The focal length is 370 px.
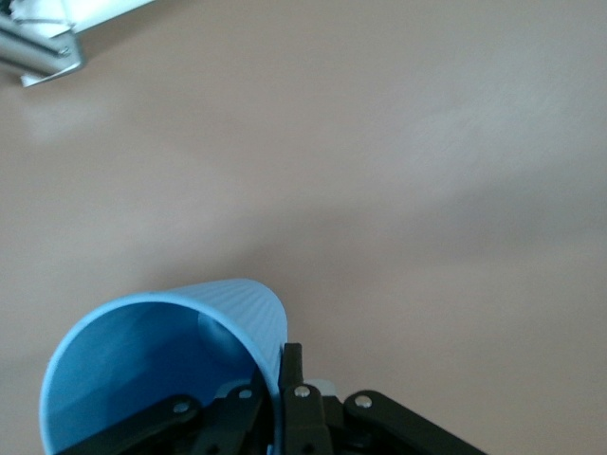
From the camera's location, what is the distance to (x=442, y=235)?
39.6 cm

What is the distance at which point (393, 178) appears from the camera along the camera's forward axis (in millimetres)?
396

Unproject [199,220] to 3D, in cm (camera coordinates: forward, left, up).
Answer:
(44.1, 12.8, 1.0)

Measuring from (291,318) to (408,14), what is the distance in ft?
1.159

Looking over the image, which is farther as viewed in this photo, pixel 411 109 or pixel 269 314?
pixel 411 109

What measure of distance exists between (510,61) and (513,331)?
0.925 ft

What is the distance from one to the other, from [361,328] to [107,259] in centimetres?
33.2

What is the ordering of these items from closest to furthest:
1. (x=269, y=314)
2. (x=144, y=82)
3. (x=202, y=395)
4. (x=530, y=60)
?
1. (x=202, y=395)
2. (x=269, y=314)
3. (x=530, y=60)
4. (x=144, y=82)

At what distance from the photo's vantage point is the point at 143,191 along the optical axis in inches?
17.60

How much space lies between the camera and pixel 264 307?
0.275m

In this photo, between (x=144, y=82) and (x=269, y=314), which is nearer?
(x=269, y=314)

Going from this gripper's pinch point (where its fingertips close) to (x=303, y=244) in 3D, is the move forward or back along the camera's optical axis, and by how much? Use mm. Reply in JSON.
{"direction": "forward", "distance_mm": 260}

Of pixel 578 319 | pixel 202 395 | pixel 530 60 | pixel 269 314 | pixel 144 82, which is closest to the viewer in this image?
pixel 202 395

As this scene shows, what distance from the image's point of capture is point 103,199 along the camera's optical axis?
0.458 meters

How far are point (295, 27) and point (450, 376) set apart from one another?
0.424m

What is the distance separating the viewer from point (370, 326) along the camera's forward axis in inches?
16.71

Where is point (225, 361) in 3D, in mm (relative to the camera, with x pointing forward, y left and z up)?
(222, 49, -81)

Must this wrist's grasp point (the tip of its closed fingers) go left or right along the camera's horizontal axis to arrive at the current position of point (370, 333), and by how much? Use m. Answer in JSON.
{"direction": "right", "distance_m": 0.086}

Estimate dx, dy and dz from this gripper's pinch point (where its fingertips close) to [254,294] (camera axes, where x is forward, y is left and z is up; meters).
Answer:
(0.151, 0.033, 0.004)

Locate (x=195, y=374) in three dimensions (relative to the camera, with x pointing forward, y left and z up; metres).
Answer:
(0.205, 0.062, -0.082)

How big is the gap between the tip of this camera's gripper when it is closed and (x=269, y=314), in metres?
0.103

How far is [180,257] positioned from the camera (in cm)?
45.2

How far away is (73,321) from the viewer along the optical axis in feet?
1.618

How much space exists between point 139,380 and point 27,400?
1.668ft

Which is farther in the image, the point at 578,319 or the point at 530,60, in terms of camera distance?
the point at 578,319

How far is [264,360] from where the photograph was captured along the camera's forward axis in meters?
0.124

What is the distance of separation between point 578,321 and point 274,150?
0.375m
